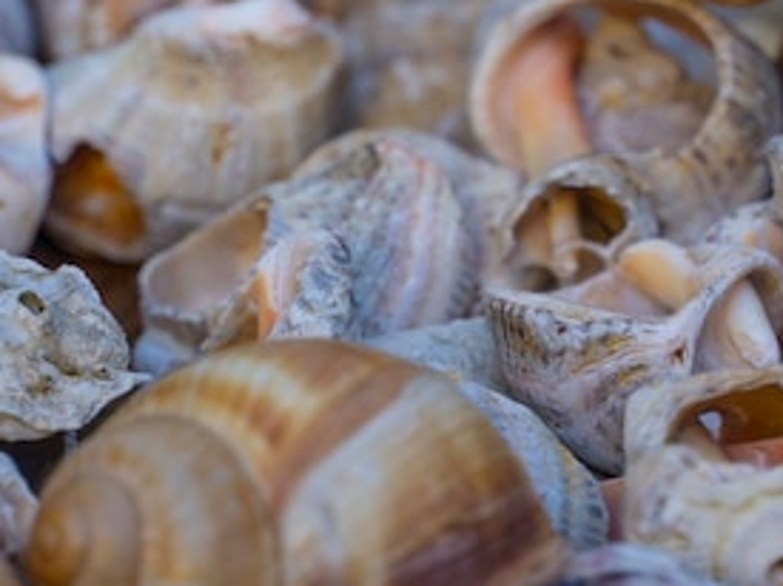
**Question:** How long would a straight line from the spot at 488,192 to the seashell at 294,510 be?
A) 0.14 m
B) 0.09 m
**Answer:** B

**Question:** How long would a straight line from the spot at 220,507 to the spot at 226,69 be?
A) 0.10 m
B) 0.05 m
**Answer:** A

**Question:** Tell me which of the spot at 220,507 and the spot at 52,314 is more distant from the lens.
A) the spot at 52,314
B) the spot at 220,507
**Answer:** A

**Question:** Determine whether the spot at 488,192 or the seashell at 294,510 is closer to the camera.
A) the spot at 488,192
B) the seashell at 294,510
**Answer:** B

